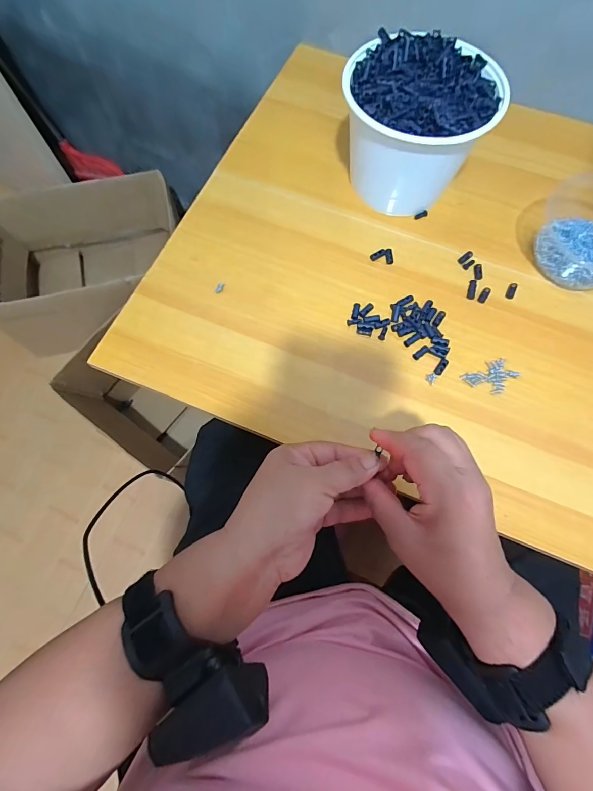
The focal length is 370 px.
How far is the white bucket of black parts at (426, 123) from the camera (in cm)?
43.3
